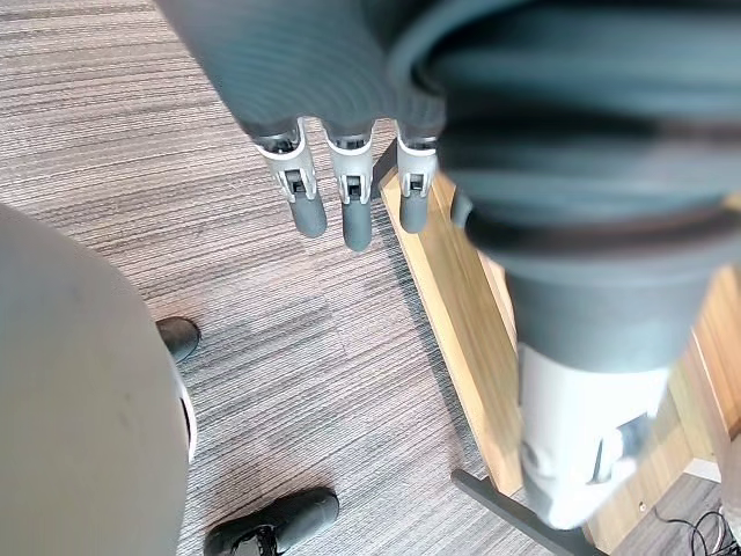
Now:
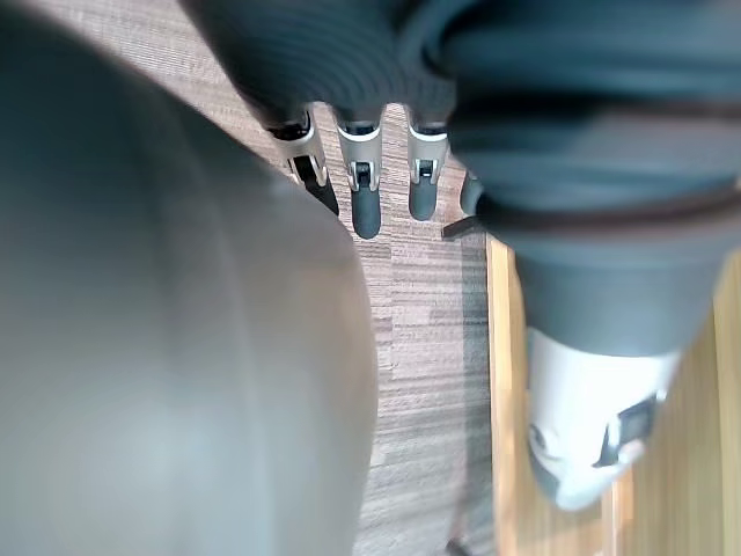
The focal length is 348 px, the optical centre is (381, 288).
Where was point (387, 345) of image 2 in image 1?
[332, 331]
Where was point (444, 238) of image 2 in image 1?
hidden
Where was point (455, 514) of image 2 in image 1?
[451, 446]
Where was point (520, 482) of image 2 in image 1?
[485, 405]
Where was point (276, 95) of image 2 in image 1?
on the gripper
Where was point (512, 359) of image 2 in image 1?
[444, 303]
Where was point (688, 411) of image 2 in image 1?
hidden
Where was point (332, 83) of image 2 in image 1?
on the gripper
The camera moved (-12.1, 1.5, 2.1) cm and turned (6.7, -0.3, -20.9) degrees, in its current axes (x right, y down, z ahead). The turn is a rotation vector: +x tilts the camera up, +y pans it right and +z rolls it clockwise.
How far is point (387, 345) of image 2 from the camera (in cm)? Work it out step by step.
Match in image 1: (332, 331)
Lens distortion: small
With the camera's turn undone = (332, 331) rotated by (-6.7, 0.3, 20.9) degrees = (313, 352)
Parallax in x = 313 - 387 = -74 px
Pixels from centre = 313 - 381 = -68 px
Depth = (focal length * move right - pixels from centre * move ahead) / parallax = (348 * (-12.1) - (-68) * 2.1) / (-74) = (-4210.8 - (-142.8)) / (-74) = -4068 / (-74) = 55.0 cm
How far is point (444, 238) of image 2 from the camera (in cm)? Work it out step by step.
Match in image 1: hidden, so can't triangulate
Depth: about 61.1 cm
